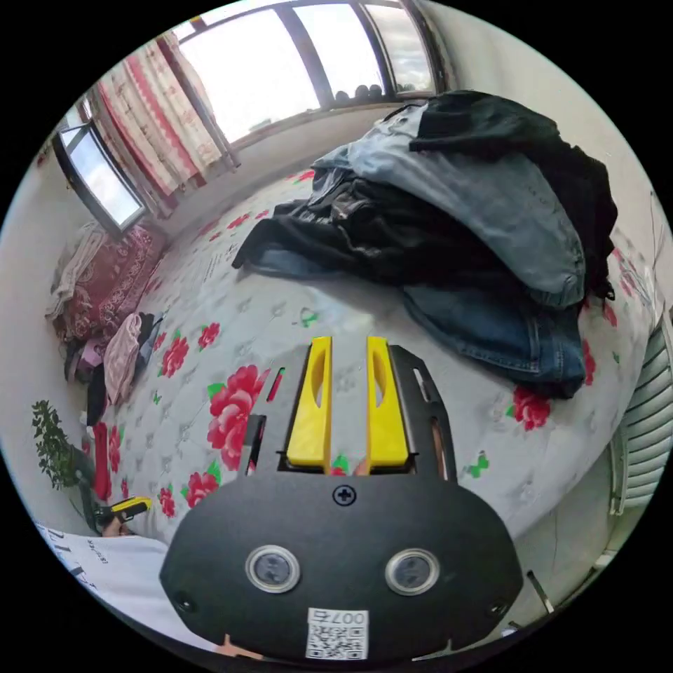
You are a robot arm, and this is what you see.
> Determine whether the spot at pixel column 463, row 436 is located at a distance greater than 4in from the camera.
yep
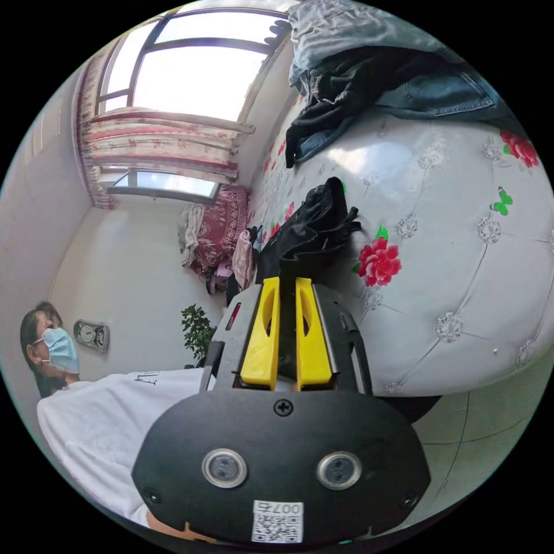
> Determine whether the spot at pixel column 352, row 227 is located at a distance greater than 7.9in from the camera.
yep
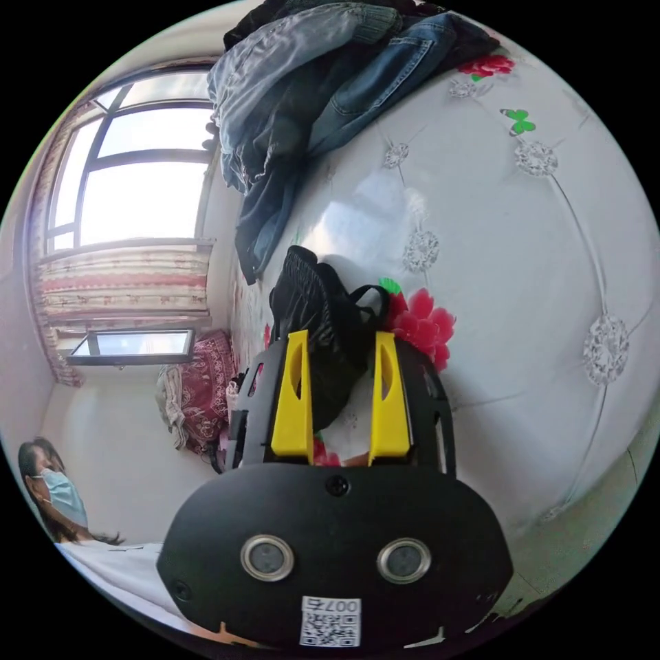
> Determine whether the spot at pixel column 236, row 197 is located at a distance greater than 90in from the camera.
nope
